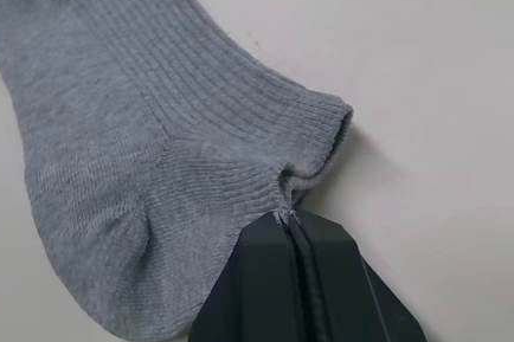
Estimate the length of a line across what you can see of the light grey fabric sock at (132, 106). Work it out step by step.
Actual span ≈ 9.1 cm
Edges: (38, 226), (205, 15)
Span in pixels = √((205 - 38)² + (226 - 15)²) = 269 px
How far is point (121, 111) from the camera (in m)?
0.153
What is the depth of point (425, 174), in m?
0.127
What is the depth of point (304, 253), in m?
0.074
